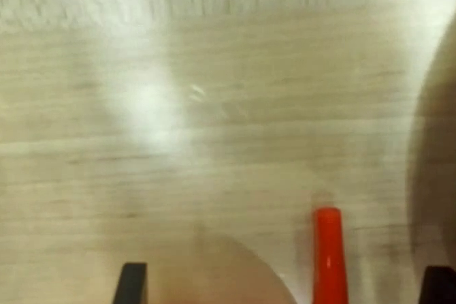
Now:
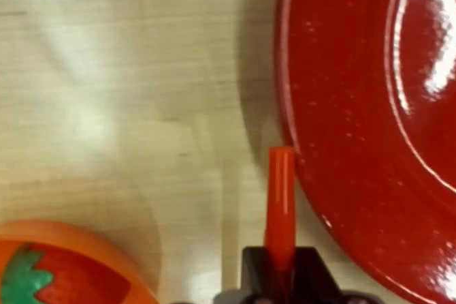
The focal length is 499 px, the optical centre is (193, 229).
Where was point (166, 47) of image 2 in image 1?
[326, 189]
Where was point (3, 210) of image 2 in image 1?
out of view
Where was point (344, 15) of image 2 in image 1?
out of view
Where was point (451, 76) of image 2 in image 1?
out of view
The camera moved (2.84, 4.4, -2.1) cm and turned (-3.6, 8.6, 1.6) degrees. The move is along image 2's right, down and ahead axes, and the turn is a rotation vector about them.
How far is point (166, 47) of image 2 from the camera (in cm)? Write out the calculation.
Match in image 1: (326, 189)
Lens distortion: small
Without the rotation = (326, 189) rotated by (3.6, -8.6, -1.6) degrees = (247, 156)
Shift in y = 156 - 47 = 109 px
Pixels from centre = 156 - 229 = -73 px
Depth = (focal length × move down - pixels from centre × move ahead) / shift = (499 × 4.4 - (-73) × (-2.1)) / 109 = (2195.6 - 153.3) / 109 = 2042.3 / 109 = 18.7 cm
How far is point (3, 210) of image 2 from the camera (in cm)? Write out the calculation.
Match in image 1: out of view, so can't triangulate
Estimated depth ≈ 20.8 cm
